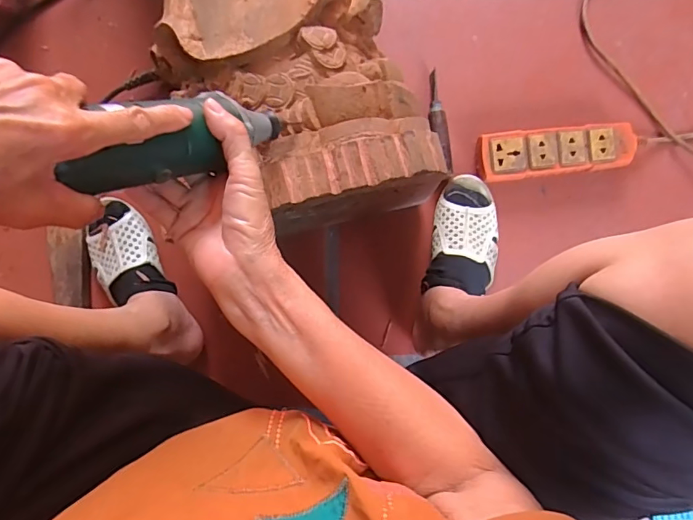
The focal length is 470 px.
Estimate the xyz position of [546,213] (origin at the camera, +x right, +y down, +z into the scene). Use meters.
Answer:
(0.274, -0.064, 0.642)

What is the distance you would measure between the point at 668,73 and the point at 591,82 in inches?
4.50

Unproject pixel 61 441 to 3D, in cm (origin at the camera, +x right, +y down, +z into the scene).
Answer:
(-19.5, 12.4, 32.3)

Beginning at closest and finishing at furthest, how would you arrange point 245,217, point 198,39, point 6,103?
point 6,103 < point 245,217 < point 198,39

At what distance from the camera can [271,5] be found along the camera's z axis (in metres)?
0.458

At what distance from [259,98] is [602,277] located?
1.095 feet

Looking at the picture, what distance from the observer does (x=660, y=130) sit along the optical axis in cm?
64.5

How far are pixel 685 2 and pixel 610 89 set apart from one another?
6.47 inches

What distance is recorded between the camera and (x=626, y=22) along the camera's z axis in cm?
64.2

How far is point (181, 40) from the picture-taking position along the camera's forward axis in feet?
1.484

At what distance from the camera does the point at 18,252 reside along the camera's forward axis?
677mm

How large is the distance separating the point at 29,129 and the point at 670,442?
0.338 metres

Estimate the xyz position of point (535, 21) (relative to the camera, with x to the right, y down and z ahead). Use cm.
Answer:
(26.0, -32.7, 64.4)

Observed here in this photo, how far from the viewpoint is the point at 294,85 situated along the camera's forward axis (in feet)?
1.454

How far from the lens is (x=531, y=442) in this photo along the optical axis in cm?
28.6

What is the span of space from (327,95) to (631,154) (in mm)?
428

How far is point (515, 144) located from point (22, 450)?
0.592 metres

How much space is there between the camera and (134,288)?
1.913ft

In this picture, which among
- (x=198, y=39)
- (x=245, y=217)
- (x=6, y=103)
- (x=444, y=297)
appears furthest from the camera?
(x=444, y=297)

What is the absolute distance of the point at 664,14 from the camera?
64.7 cm

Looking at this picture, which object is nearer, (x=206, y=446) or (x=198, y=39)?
(x=206, y=446)

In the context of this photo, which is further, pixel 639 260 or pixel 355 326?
pixel 355 326

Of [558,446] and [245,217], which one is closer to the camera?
[558,446]
